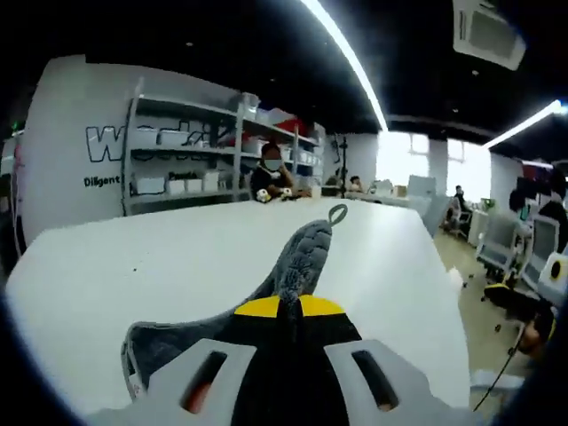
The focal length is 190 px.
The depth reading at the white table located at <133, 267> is 11.9 inches.
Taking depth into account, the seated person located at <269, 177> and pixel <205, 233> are 59.3 inches apart.
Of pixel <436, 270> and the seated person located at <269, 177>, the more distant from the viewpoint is the seated person located at <269, 177>.
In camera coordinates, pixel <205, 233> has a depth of 23.4 inches.
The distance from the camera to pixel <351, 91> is 124.8 inches.
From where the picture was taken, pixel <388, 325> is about 8.7 inches away.
